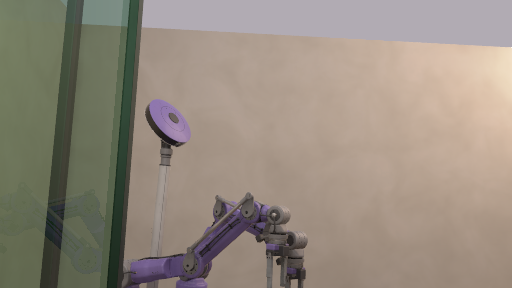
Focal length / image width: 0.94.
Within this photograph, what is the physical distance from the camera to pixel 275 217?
1.688 m

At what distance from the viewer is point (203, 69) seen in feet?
12.432

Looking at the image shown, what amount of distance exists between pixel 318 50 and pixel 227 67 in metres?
0.735

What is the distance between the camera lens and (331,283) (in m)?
3.622

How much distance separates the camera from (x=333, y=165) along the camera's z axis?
12.237 feet

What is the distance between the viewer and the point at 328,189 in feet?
12.160

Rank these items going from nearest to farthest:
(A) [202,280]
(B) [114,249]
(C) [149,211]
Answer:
(B) [114,249], (A) [202,280], (C) [149,211]

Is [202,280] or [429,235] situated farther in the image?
[429,235]

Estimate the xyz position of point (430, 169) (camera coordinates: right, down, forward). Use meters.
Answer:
(1.354, 0.198, 3.750)

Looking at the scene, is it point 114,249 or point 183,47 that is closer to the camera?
point 114,249

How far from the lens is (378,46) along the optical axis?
3856 mm

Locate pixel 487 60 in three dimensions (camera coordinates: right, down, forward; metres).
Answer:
(1.855, -0.669, 3.871)

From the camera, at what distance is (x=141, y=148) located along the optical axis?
370.0 cm

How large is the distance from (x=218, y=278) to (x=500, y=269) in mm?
2141

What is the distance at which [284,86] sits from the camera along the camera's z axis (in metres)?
3.793

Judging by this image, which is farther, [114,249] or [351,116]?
[351,116]

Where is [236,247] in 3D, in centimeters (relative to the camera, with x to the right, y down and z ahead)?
(-14.7, 77.8, 363.2)

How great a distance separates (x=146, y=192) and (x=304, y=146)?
4.124 ft

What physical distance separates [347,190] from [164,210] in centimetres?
190.3

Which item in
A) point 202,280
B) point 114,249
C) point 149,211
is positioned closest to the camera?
point 114,249

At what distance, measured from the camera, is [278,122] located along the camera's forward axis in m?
3.757

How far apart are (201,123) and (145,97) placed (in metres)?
0.480

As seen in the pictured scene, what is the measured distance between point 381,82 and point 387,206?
0.973 metres
